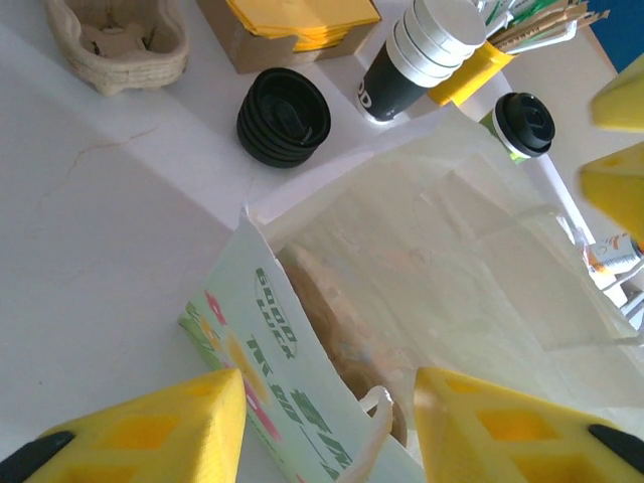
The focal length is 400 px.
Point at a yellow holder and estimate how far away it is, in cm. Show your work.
Pixel: (486, 62)
Edge pixels: (438, 103), (499, 50)
Size in the image = sqrt((499 - 438)**2 + (103 - 50)**2) = 81 px
Physical size ~ 11.2 cm
Distance = focal length * physical size / size in the image = 400 * 11.2 / 81 = 55.3 cm
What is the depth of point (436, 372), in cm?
8.6
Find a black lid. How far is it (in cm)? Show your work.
Pixel: (526, 123)
Edge pixels: (507, 94), (546, 152)
Size in the image = sqrt((546 - 507)**2 + (152 - 94)**2) = 70 px
Physical size ~ 8.5 cm
Distance = focal length * physical size / size in the image = 400 * 8.5 / 70 = 48.6 cm
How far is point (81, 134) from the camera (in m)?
0.359
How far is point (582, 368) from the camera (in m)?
0.201
